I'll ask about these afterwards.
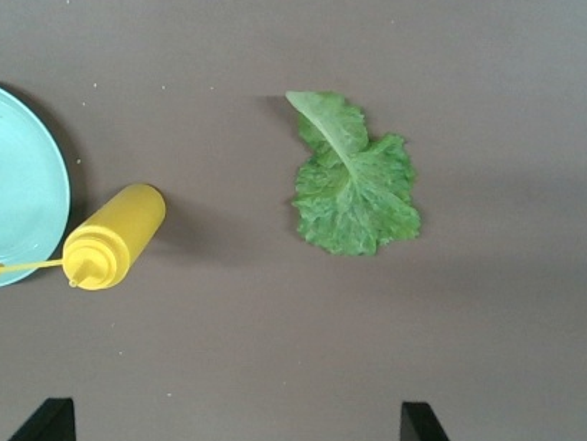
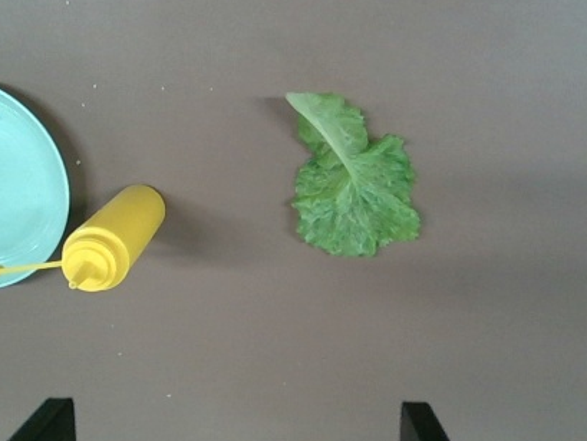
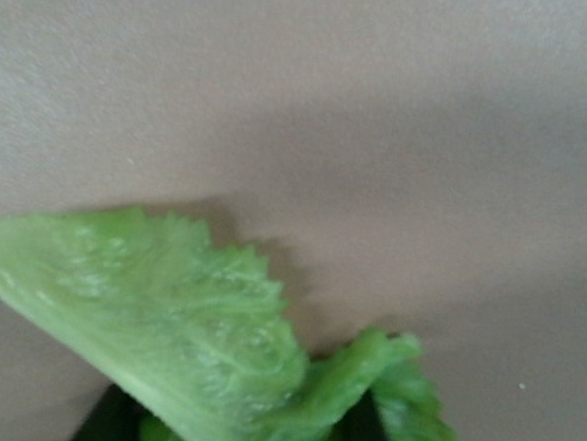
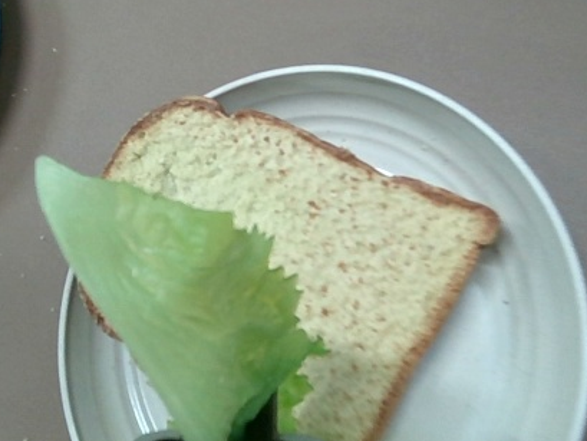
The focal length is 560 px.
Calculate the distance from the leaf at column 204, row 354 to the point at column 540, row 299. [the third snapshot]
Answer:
0.089m
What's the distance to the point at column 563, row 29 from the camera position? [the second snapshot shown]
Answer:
0.475m
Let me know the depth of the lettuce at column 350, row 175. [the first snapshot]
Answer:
0.499m
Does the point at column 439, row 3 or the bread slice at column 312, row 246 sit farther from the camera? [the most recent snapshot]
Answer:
the point at column 439, row 3
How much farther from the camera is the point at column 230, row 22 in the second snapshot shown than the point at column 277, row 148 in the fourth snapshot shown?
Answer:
0.264m
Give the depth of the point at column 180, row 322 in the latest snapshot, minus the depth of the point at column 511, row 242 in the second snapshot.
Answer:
-0.402m
